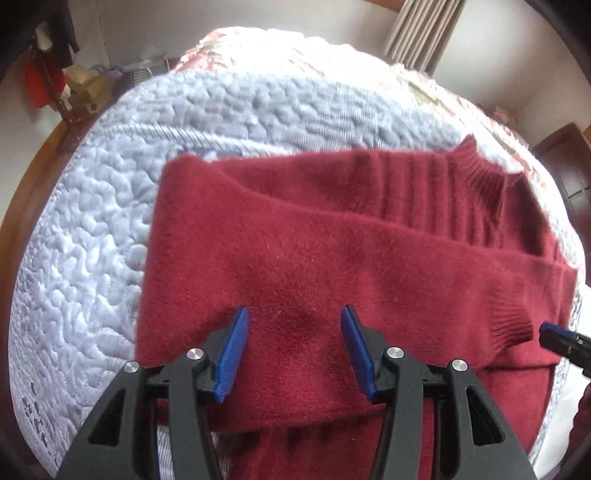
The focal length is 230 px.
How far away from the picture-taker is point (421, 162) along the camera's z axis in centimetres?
18.0

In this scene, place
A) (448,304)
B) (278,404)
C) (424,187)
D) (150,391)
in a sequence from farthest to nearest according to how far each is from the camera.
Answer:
1. (424,187)
2. (448,304)
3. (278,404)
4. (150,391)

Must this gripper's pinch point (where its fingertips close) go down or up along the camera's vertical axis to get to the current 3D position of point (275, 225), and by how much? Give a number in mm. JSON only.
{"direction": "up", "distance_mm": 52}

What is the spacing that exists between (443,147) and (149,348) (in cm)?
32.3

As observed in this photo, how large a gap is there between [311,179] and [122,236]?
0.523 ft

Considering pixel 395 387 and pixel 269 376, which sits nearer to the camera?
pixel 395 387

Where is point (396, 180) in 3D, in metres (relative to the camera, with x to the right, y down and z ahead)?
(0.087, -0.061, 0.174)

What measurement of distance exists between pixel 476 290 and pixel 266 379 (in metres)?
0.170

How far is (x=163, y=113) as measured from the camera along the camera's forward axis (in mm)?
177

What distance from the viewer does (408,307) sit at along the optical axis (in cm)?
13.3

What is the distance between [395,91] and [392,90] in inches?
0.64

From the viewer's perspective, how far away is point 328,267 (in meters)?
0.140

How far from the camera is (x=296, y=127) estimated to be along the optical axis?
7.83 inches

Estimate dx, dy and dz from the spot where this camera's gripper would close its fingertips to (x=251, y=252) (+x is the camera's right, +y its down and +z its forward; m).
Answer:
(-0.026, -0.034, 0.004)

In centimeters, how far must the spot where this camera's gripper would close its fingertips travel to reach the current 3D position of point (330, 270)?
3.3

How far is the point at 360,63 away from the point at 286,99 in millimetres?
847

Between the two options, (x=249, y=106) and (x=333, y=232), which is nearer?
(x=333, y=232)

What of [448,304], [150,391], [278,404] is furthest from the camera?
[448,304]

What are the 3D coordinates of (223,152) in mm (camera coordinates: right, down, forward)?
(-64, -88, 181)

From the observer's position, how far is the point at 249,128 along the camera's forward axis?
19.4 centimetres

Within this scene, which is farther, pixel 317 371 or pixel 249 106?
pixel 249 106

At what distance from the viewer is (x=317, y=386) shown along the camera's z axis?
0.364 ft

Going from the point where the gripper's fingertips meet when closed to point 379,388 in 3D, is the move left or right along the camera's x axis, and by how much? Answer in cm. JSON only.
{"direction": "right", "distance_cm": 2.9}

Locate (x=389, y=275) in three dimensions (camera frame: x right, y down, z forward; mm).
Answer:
(62, 16, 140)

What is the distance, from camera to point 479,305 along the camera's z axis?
5.29 inches

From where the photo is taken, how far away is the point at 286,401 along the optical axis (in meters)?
0.104

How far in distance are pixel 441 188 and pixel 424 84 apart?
94.7 centimetres
